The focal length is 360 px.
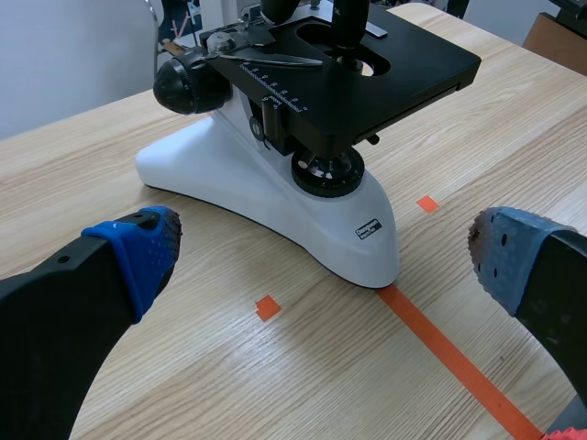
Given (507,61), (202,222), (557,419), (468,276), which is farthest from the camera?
(507,61)

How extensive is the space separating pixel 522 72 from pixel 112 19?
51.24 inches

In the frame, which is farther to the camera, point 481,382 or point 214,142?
point 214,142

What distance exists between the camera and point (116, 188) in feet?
1.349

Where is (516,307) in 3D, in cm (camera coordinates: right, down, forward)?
(5.9, 2.2, 9.6)

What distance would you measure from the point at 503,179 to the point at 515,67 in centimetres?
29.3

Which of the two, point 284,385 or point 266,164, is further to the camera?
point 266,164

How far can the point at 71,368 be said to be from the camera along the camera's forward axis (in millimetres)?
73

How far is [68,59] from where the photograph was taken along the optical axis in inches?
44.37

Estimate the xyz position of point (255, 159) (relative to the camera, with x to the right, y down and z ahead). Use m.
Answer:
(-0.039, -0.065, 0.345)

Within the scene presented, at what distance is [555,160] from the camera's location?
45.9 centimetres

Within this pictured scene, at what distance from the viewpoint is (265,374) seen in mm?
291

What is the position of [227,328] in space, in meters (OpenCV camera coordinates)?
(-0.061, 0.089, 0.314)

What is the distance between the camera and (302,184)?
313mm

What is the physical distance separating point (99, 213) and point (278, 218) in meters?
0.202

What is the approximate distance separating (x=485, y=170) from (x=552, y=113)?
0.188 meters

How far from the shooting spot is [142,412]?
0.271 meters

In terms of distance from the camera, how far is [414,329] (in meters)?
0.317

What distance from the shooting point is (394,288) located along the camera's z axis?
341mm

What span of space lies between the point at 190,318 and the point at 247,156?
0.161 meters

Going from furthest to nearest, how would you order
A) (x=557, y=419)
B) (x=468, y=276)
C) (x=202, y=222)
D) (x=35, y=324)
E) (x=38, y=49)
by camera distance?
(x=38, y=49)
(x=202, y=222)
(x=468, y=276)
(x=557, y=419)
(x=35, y=324)

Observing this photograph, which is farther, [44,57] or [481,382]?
[44,57]

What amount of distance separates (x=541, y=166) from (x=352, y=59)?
1.107 ft
